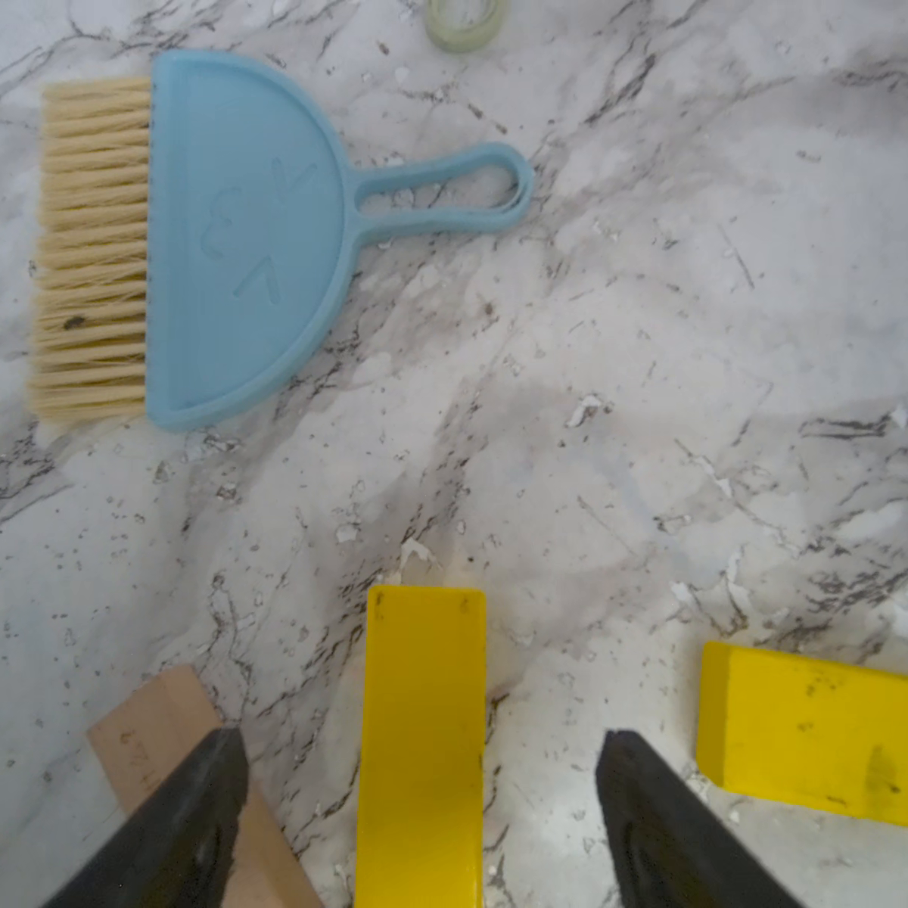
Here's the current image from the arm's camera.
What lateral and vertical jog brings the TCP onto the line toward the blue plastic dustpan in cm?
5.0 cm to the left; 7.7 cm up.
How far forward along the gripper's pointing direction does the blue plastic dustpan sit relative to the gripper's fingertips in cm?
Roughly 11.4 cm.
